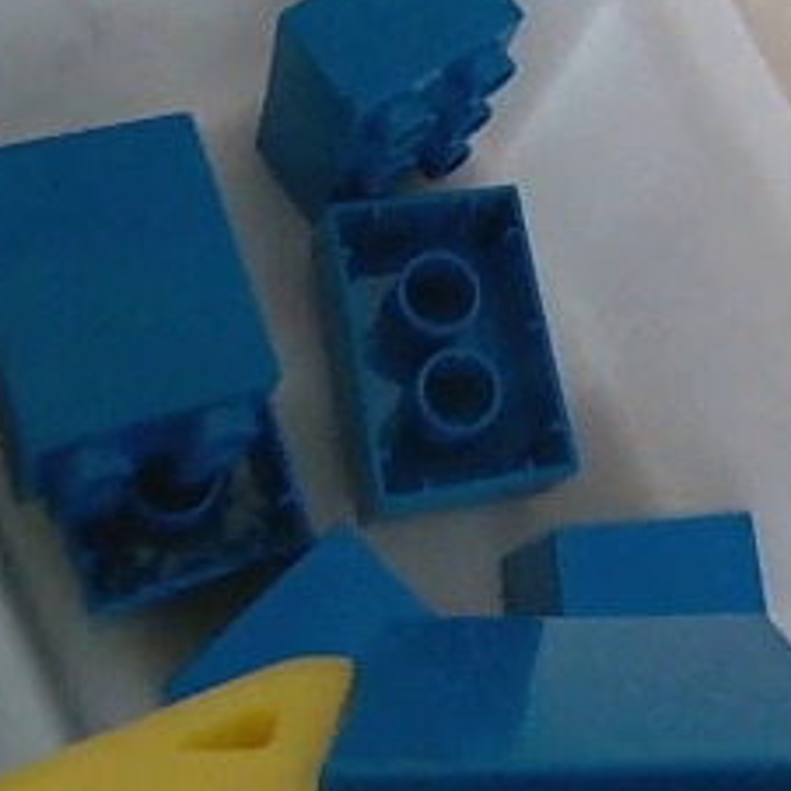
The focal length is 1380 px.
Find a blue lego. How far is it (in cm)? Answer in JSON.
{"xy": [390, 57], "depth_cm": 19.7}
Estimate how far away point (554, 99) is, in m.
0.214
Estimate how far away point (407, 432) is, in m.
0.209
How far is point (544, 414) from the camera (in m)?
0.215
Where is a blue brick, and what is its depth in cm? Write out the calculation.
Position in the image: (428, 299)
Edge pixels: (410, 197), (471, 502)
Size in the image = √((471 − 410)² + (502 − 197)²) = 311 px
True size ≈ 4.9 cm
Depth = focal length × true size / size in the image = 1380 × 4.9 / 311 = 21.7 cm
